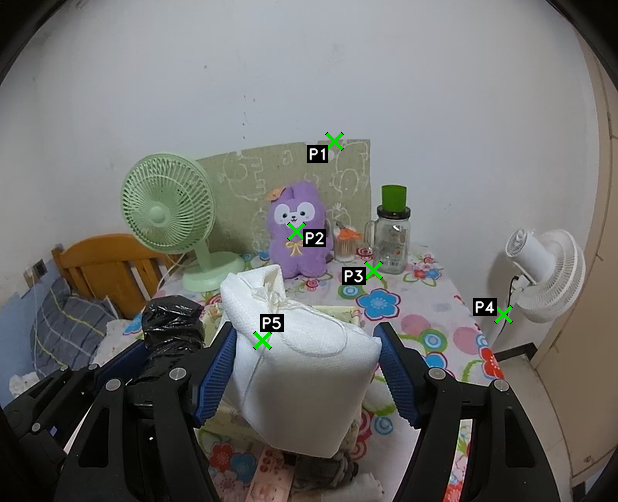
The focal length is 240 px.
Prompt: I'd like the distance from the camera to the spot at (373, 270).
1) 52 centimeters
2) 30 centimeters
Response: 1

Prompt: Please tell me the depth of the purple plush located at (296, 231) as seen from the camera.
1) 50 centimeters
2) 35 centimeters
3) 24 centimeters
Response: 1

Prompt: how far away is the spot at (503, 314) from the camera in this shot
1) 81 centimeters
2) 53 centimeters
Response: 2

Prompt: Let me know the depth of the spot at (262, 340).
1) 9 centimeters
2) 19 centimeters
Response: 1

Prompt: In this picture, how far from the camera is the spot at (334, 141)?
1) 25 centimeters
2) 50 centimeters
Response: 2

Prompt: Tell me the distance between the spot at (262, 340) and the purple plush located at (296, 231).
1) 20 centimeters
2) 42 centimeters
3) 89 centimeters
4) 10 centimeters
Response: 2

